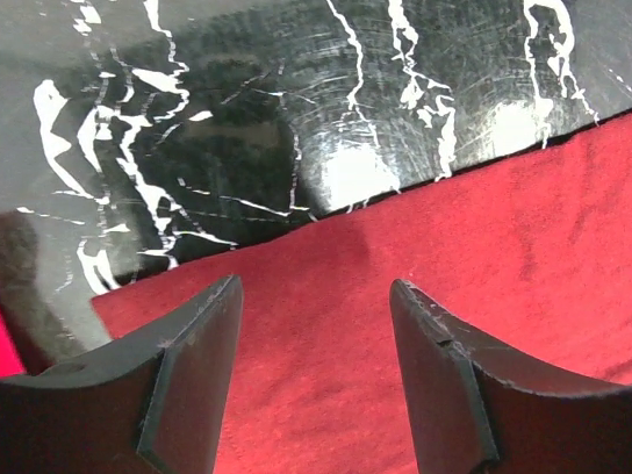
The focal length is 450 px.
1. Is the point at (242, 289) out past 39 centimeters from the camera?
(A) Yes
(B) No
(B) No
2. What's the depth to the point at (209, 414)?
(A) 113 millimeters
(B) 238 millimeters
(A) 113 millimeters
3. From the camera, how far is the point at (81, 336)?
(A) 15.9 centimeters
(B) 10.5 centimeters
(A) 15.9 centimeters
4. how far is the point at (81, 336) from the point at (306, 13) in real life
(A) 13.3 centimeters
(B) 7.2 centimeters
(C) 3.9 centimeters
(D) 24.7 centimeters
(A) 13.3 centimeters
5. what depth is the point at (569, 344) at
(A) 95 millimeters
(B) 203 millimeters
(B) 203 millimeters
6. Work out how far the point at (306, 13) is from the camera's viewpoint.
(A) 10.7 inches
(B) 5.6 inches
(B) 5.6 inches
